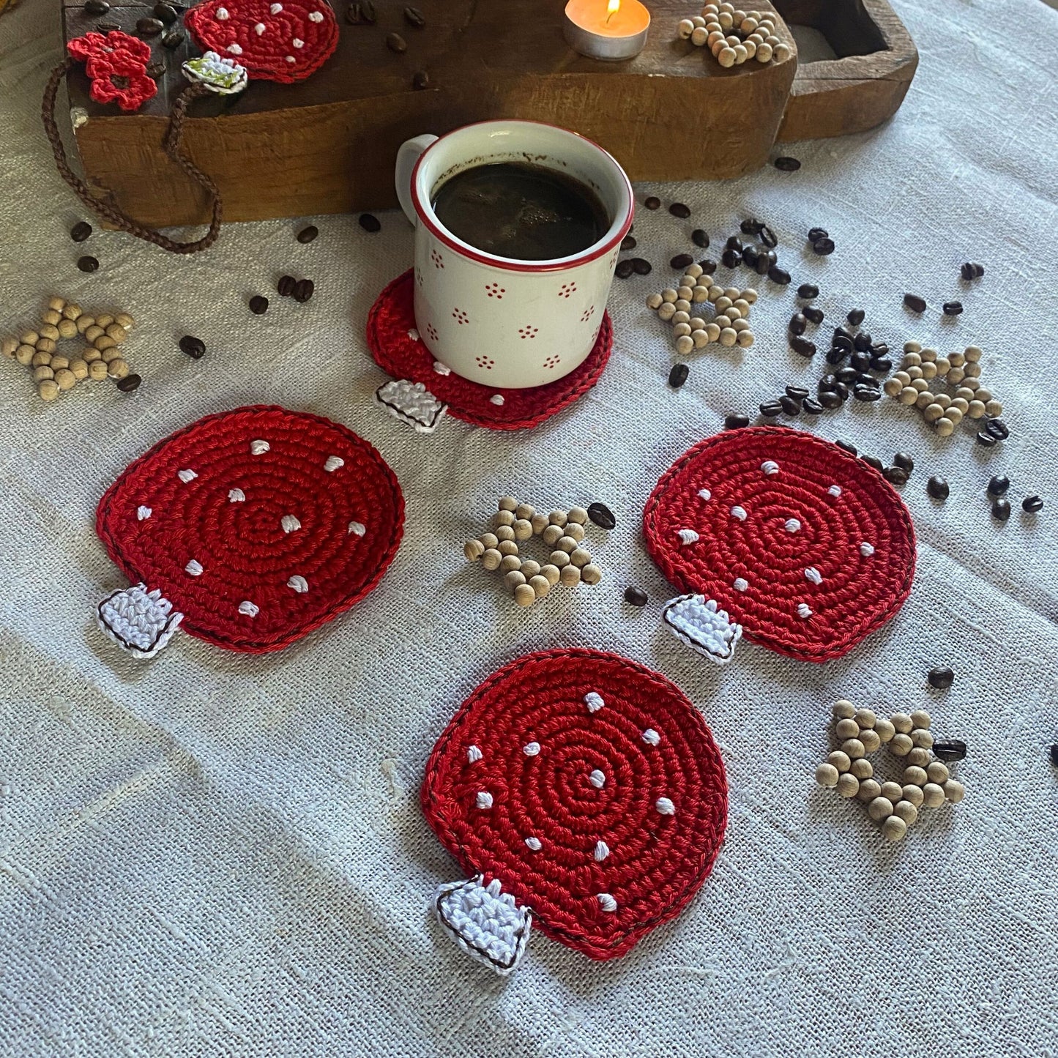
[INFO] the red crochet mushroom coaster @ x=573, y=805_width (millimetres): 104
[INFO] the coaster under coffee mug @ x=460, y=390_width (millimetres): 90
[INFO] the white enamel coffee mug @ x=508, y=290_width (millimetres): 79
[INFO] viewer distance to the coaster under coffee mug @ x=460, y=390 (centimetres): 61
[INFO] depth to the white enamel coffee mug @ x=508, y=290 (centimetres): 56
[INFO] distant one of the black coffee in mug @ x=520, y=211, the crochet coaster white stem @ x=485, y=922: black coffee in mug
